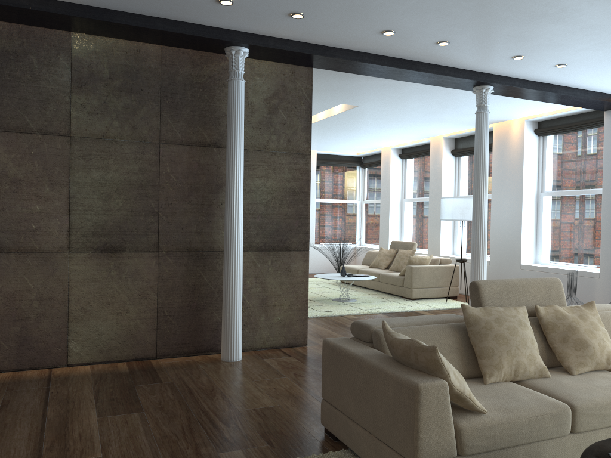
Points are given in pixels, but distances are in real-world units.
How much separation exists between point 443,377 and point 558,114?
679cm

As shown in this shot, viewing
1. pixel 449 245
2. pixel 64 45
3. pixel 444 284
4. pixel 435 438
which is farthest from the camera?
pixel 449 245

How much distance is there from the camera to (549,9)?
13.5ft

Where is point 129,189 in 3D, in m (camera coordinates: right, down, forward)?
(-1.59, -0.36, 4.78)

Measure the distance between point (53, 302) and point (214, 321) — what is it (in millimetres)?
1430

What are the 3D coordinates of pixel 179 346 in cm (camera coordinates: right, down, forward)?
(-119, 111, 500)

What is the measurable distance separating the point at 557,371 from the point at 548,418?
0.73m

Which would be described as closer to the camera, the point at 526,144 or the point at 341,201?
the point at 526,144

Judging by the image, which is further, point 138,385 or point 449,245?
point 449,245

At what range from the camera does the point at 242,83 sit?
193 inches

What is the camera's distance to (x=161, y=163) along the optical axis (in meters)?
4.89

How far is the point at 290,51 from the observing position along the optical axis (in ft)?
16.2

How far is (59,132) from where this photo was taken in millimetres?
4538

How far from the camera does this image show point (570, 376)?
129 inches

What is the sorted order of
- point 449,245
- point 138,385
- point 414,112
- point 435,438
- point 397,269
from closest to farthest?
point 435,438, point 138,385, point 414,112, point 397,269, point 449,245

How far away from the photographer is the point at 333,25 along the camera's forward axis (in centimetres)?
454

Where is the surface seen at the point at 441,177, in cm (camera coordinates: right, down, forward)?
(267, -102, 1042)

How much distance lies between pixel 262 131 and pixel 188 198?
3.29 ft

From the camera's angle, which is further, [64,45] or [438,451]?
[64,45]

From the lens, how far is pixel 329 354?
319 cm

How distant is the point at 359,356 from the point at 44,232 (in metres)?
3.07

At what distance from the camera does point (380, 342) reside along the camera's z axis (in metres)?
3.05

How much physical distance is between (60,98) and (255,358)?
2.90m
